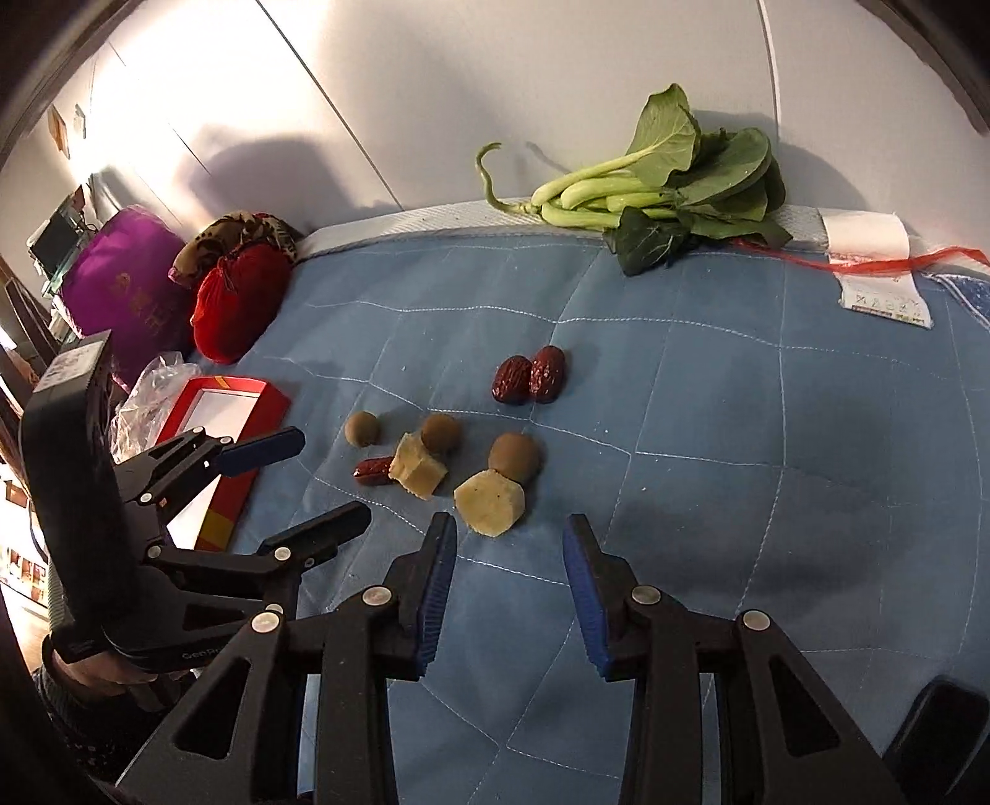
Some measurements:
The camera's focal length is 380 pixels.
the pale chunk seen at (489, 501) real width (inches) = 1.1
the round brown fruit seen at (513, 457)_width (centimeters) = 2.4
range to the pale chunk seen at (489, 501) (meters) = 0.161
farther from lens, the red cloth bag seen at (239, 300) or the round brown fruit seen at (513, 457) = red cloth bag
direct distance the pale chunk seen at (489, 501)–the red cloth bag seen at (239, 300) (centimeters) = 39.6
